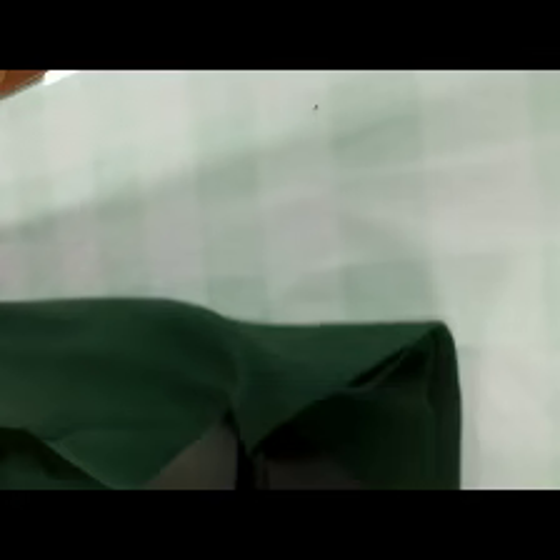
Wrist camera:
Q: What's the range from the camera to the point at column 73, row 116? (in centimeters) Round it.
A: 34cm
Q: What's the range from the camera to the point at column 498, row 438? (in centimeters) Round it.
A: 22cm
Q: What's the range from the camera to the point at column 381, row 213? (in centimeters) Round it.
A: 24cm
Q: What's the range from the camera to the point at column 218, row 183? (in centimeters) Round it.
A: 29cm
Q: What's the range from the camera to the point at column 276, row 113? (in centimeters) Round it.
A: 26cm
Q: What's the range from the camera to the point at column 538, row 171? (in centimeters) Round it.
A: 20cm
